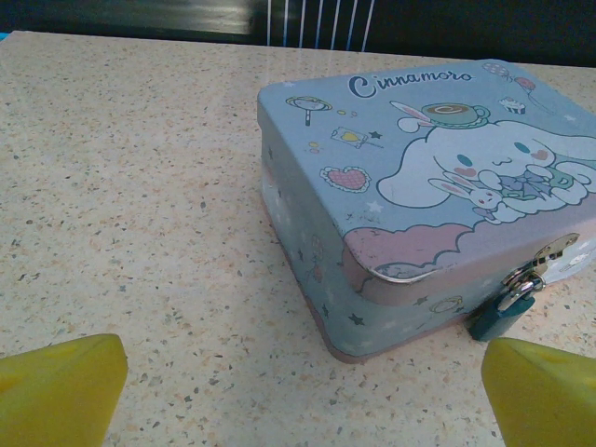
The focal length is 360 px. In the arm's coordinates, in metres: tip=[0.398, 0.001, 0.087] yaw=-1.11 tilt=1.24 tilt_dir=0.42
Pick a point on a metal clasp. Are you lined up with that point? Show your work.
Metal clasp: pixel (548, 254)
Spot straight below the gripper: (284, 435)
Gap right in the picture ≈ 0.101 m
Gap up in the picture ≈ 0.053 m
Picture right, in the arm's axes = (cos(yaw), sin(yaw)) = (cos(-1.11), sin(-1.11)) = (0.445, -0.896)
Picture up, in the arm's axes = (-sin(yaw), cos(yaw)) = (0.896, 0.445)
Move = gap right × picture right + gap up × picture up = 0.101 × (0.445, -0.896) + 0.053 × (0.896, 0.445) = (0.092, -0.067) m
Goal = tip + move = (0.398, 0.001) + (0.092, -0.067) = (0.490, -0.066) m
Length of the move = √(0.092² + (-0.067)²) = 0.114 m
Lined up (within 0.02 m)? 0.114 ≥ 0.02, so no
